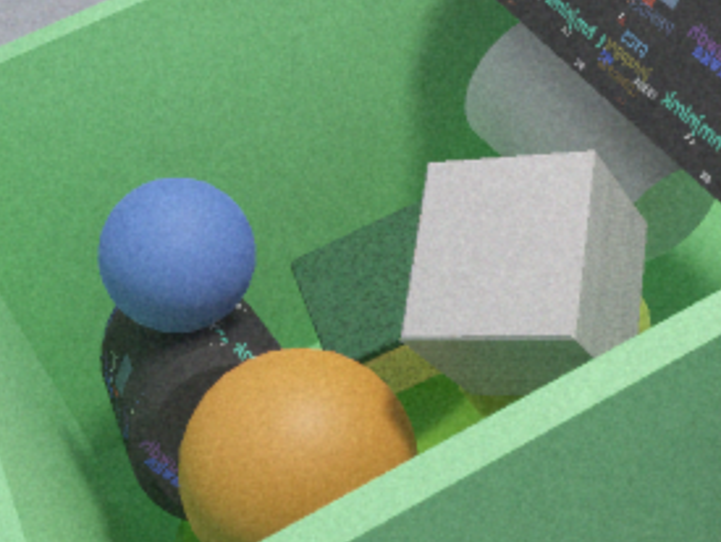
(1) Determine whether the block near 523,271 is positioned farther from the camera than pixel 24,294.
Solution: nope
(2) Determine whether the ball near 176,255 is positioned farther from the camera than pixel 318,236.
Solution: nope
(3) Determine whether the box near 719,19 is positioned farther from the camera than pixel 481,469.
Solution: yep
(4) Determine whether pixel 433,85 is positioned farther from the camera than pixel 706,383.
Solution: yep
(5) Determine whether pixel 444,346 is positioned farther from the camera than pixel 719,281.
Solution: nope
